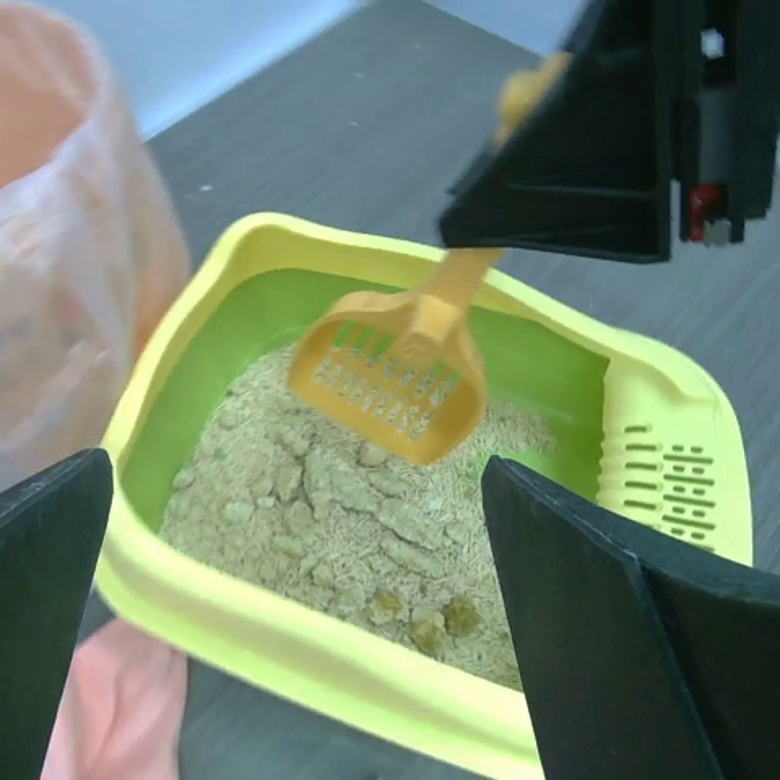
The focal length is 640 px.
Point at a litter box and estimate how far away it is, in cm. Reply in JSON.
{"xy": [645, 426], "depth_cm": 37.7}
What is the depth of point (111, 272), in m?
0.32
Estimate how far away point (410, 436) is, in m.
0.32
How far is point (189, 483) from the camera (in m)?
0.45
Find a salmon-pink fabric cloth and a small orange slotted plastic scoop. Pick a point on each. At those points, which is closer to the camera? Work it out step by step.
Salmon-pink fabric cloth: at (117, 723), depth: about 38.6 cm
Small orange slotted plastic scoop: at (392, 364), depth: about 30.1 cm
Compare the depths: 30.1 < 38.6
Answer: small orange slotted plastic scoop
